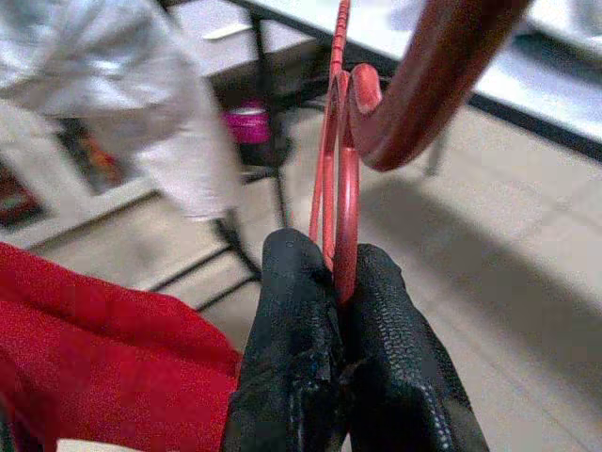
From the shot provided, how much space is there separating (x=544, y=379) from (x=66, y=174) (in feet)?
4.304

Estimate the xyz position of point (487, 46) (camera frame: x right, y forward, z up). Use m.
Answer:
(0.021, 0.044, 0.020)

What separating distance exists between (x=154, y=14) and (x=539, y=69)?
429 millimetres

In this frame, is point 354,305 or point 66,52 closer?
point 354,305

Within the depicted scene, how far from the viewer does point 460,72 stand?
44 mm

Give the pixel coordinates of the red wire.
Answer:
(340, 188)

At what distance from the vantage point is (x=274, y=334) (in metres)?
0.060

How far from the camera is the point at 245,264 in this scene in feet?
3.463

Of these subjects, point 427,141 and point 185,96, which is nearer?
point 427,141

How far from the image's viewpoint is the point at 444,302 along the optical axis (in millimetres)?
954

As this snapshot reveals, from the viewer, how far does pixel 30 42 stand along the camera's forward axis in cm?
44.8

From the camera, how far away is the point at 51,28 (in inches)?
17.44

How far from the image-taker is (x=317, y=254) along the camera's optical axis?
0.078 m

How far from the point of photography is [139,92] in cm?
54.2

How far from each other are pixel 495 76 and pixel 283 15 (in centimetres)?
27.9

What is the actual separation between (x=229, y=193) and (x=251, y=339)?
65.6cm

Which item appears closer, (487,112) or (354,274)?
(354,274)

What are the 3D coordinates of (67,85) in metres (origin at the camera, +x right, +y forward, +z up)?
(-0.315, 0.515, 0.188)
